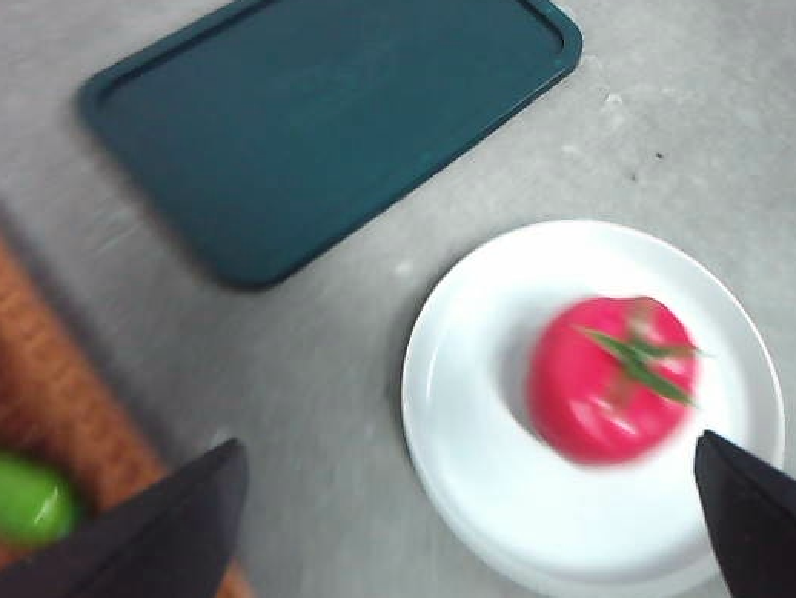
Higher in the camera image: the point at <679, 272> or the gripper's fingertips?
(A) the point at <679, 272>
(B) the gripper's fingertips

A

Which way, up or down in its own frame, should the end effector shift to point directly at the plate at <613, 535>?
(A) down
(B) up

A

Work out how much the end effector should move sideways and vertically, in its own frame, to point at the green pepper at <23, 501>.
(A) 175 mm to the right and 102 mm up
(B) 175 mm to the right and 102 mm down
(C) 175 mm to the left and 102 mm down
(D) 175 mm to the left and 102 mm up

C

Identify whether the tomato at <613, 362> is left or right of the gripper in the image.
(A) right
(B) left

A

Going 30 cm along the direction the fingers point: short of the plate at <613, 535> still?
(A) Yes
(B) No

B

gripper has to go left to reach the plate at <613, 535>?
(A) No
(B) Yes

A

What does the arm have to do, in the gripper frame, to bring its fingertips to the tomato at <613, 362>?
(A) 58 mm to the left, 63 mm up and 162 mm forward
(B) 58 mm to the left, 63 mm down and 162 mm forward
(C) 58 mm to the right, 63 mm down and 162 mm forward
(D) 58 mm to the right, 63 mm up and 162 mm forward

C

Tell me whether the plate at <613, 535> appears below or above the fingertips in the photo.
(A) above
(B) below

B

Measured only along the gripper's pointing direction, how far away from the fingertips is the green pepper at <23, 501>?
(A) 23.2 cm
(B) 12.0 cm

B

